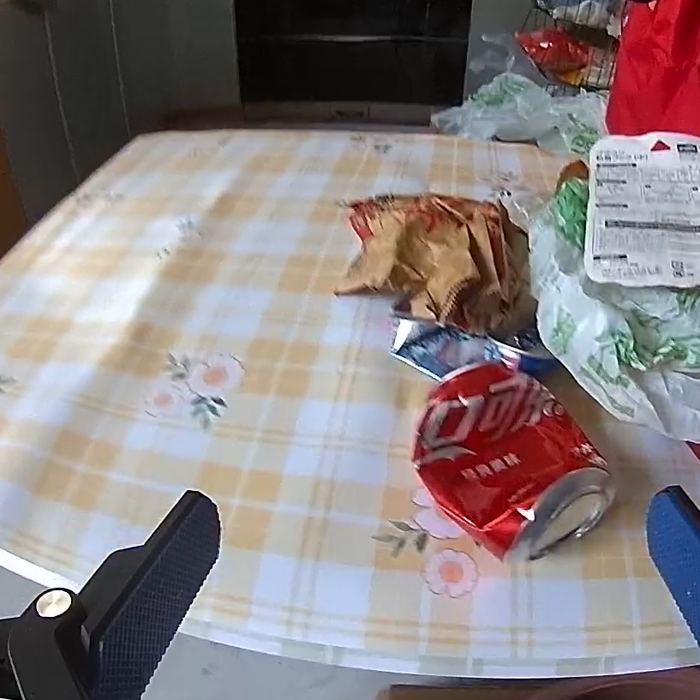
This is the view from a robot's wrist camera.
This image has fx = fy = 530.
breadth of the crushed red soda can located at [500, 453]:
10.2 cm
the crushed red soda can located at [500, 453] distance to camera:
26.8 cm
